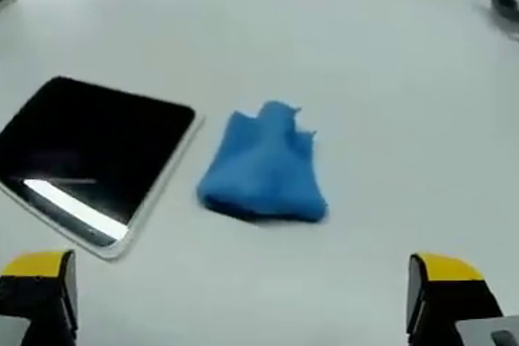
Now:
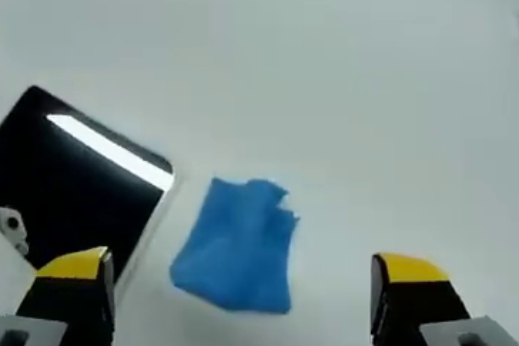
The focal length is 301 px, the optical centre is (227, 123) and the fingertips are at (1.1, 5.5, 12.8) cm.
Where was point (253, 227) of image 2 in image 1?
[276, 139]
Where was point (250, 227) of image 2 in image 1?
[272, 139]
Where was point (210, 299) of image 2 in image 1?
[241, 213]
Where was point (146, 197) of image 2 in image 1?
[169, 136]
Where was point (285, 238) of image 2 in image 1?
[308, 152]
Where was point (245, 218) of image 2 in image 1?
[267, 134]
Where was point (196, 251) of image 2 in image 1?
[223, 165]
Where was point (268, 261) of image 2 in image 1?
[296, 169]
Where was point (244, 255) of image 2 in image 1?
[271, 165]
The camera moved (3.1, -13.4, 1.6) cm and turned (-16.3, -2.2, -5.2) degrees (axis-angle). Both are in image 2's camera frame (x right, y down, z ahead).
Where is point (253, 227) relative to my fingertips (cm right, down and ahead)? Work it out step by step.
In image 1: (276, 139)
Lens distortion: small
Corrected for the turn = (276, 139) rotated by (16.3, 2.2, 5.2) degrees = (292, 57)
Shift in y = 57 − 227 = -170 px
Pixels from centre = 57 − 123 = -66 px
Depth = (focal length × move down − pixels from centre × move ahead) / shift = (301 × (-13.4) − (-66) × 1.6) / (-170) = (-4033.4 − (-105.6)) / (-170) = -3927.8 / (-170) = 23.1 cm
Right of the camera ≈ 2.1 cm
Down from the camera ≈ 8.4 cm
From the fingertips = (right, down, depth) − fingertips = (2.1, 8.4, 23.1) − (1.1, 5.5, 12.8) = (1.0, 2.9, 10.3) cm
Between the fingers? no
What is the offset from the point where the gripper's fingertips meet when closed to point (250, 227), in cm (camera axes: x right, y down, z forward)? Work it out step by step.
In image 1: (272, 139)
Lens distortion: small
Corrected for the turn = (272, 139) rotated by (16.3, 2.2, 5.2) degrees = (287, 57)
Shift in y = 57 − 227 = -170 px
Pixels from centre = 57 − 123 = -66 px
Depth = (focal length × move down − pixels from centre × move ahead) / shift = (301 × (-13.4) − (-66) × 1.6) / (-170) = (-4033.4 − (-105.6)) / (-170) = -3927.8 / (-170) = 23.1 cm
Right of the camera ≈ 1.9 cm
Down from the camera ≈ 8.3 cm
From the fingertips = (right, down, depth) − fingertips = (1.9, 8.3, 23.1) − (1.1, 5.5, 12.8) = (0.8, 2.8, 10.3) cm
Between the fingers? no
